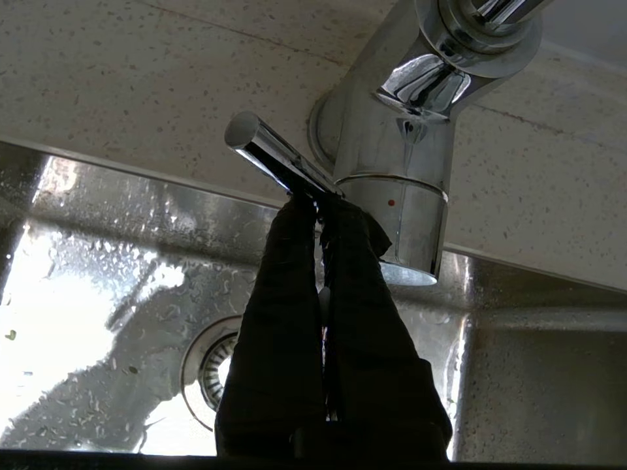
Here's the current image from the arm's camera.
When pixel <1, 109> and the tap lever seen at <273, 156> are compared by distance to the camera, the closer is the tap lever seen at <273, 156>.
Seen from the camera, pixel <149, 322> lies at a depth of thirty-nine centimetres.
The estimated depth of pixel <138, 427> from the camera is thirty-eight centimetres.
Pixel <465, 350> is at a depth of forty-seven centimetres.
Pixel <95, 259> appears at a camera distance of thirty-eight centimetres.
